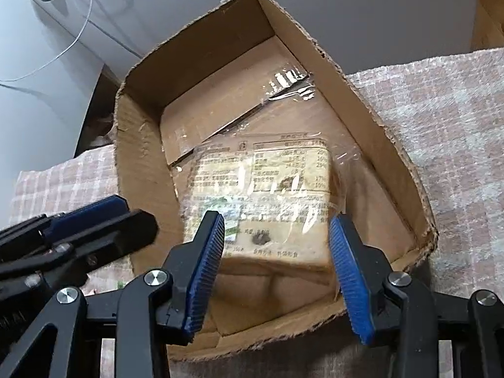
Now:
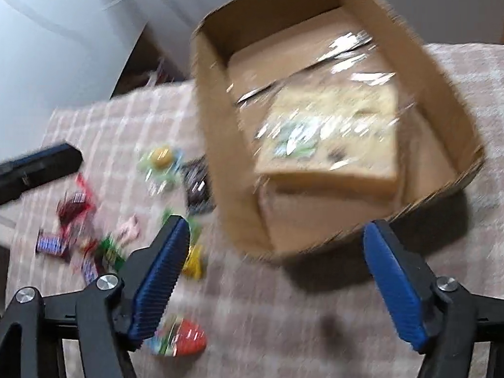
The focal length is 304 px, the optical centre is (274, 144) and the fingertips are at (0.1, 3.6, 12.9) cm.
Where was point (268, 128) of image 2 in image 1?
[189, 206]
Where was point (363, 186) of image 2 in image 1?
[294, 270]
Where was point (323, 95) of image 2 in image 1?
[244, 163]
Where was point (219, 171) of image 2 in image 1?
[144, 259]
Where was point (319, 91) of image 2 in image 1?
[239, 158]
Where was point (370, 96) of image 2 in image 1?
[294, 162]
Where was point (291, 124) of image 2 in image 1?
[211, 201]
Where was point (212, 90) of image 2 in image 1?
[141, 157]
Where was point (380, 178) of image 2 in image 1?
[309, 265]
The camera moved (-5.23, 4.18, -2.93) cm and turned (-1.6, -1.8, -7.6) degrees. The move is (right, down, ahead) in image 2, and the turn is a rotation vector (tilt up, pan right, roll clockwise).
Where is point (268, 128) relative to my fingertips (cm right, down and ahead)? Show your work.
Match in image 1: (189, 206)
Lens distortion: small
With the camera's turn undone = (189, 206) rotated by (1.6, 1.8, 7.6) degrees = (193, 186)
Shift in x = 193 − 268 = -75 px
Pixels from centre = 193 − 274 = -81 px
Depth = (focal length × move right − pixels from centre × move ahead) ÷ shift = (304 × (-5.23) − (-81) × (-2.93)) ÷ (-75) = (-1589.92 − 237.33) ÷ (-75) = -1827.25 ÷ (-75) = 24.4 cm
Right of the camera = (x − centre x) × depth ÷ focal length = (268 − 274) × 24.4 ÷ 304 = -0.5 cm
Down from the camera = (y − centre y) × depth ÷ focal length = (128 − 144) × 24.4 ÷ 304 = -1.3 cm
From the fingertips = (right, down, depth) − fingertips = (-0.5, -1.3, 24.4) − (0.1, 3.6, 12.9) = (-0.6, -4.9, 11.5) cm
Between the fingers? no
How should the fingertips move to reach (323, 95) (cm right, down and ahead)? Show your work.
Match in image 1: (244, 163)
Lens distortion: small
With the camera's turn undone = (244, 163) rotated by (1.6, 1.8, 7.6) degrees = (252, 151)
Shift in x = 252 − 323 = -71 px
Pixels from centre = 252 − 274 = -22 px
Depth = (focal length × move right − pixels from centre × move ahead) ÷ shift = (304 × (-5.23) − (-22) × (-2.93)) ÷ (-71) = (-1589.92 − 64.46) ÷ (-71) = -1654.38 ÷ (-71) = 23.3 cm
Right of the camera ≈ 3.9 cm
Down from the camera ≈ -3.8 cm
From the fingertips = (right, down, depth) − fingertips = (3.9, -3.8, 23.3) − (0.1, 3.6, 12.9) = (3.8, -7.4, 10.4) cm
Between the fingers? no
